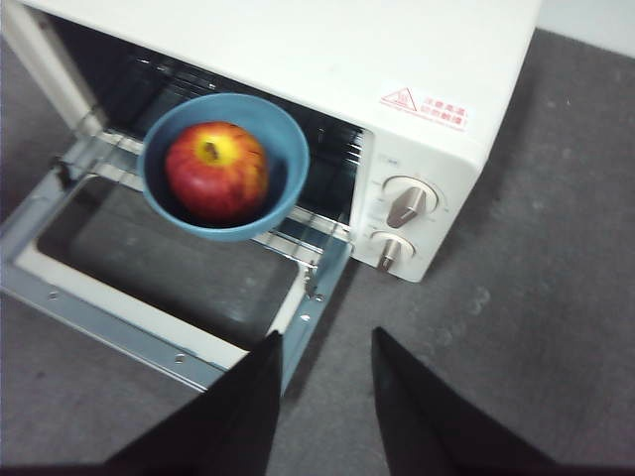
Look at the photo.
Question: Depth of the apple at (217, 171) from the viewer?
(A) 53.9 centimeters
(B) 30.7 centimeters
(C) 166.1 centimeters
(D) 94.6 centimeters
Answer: (B)

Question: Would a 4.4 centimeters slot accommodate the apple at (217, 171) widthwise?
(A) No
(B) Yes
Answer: (A)

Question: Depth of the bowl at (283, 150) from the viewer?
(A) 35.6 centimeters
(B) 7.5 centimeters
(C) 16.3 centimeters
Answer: (A)

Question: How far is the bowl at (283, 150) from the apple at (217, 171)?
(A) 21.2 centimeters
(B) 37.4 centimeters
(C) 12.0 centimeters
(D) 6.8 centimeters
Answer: (D)

